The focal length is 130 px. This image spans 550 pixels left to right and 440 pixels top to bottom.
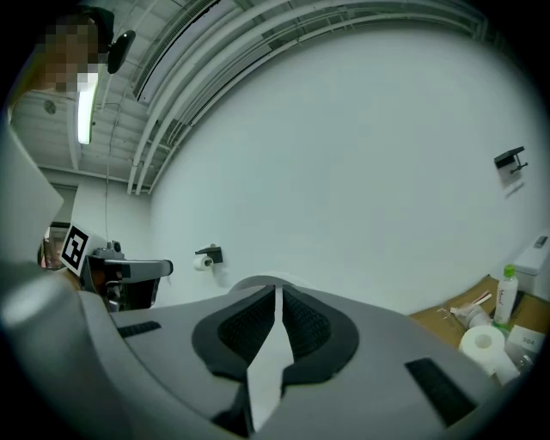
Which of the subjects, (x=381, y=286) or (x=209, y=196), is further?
(x=209, y=196)

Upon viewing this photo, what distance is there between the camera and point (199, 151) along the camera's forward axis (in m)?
1.019

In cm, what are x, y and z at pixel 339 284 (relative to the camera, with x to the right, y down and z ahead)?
(23.4, 23.3, 43.0)

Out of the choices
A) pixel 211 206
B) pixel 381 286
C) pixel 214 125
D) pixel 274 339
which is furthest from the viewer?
pixel 214 125

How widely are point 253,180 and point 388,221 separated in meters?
0.626

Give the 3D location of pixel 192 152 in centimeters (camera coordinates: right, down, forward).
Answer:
(-84.8, -70.4, 109.5)

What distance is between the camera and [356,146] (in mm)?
423

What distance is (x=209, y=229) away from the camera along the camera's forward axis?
82.9 cm

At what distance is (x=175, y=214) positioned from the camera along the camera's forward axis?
117.0 centimetres

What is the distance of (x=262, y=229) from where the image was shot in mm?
613

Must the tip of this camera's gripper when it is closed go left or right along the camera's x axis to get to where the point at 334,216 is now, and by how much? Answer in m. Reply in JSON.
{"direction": "right", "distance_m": 0.223}

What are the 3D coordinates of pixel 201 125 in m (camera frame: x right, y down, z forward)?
(-0.806, -1.033, 1.096)

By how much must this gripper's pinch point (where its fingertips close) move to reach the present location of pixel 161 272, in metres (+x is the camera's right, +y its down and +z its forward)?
(-0.165, 0.024, 0.043)

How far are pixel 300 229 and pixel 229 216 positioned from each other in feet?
1.430

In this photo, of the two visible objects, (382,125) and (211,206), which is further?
(211,206)

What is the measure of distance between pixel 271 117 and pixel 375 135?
56.3cm

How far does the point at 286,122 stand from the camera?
584mm

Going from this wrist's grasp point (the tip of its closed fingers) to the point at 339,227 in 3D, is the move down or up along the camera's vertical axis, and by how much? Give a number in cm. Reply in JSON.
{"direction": "up", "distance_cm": 3.2}

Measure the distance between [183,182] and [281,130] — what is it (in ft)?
3.635

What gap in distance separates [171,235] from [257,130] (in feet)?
4.495

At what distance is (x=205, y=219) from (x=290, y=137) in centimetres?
74.9

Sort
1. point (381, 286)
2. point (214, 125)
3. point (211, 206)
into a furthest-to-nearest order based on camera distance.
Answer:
point (214, 125), point (211, 206), point (381, 286)

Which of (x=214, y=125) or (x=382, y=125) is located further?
(x=214, y=125)

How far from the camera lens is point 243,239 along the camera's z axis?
0.667m

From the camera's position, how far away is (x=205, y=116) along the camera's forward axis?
109.0 cm

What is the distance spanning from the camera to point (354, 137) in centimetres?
42.4

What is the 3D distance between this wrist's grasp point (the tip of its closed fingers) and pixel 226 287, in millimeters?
770
